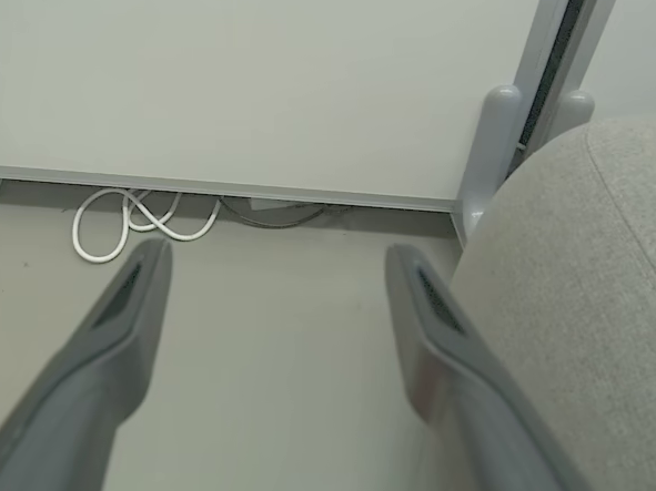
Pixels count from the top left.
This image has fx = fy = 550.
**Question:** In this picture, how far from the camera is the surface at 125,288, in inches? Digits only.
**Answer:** 3.5

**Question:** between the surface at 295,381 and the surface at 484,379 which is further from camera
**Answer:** surface at 295,381

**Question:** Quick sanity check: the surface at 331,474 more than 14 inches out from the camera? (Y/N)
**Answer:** Y

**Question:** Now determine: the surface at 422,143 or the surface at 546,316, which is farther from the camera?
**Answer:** surface at 422,143

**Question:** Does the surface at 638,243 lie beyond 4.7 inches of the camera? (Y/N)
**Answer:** Y

